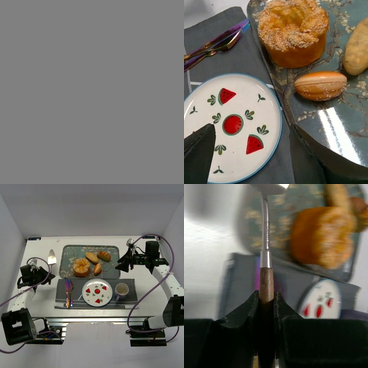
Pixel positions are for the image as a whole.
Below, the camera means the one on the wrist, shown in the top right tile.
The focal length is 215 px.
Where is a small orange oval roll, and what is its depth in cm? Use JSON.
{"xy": [320, 85], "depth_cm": 33.7}
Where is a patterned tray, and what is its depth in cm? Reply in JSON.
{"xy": [349, 141], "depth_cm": 34.2}
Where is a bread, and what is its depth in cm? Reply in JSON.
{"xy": [365, 45], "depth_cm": 35.2}
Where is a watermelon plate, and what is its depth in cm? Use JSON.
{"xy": [228, 127], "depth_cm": 39.3}
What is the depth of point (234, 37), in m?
0.465
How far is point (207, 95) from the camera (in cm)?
42.8
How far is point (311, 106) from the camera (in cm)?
37.8
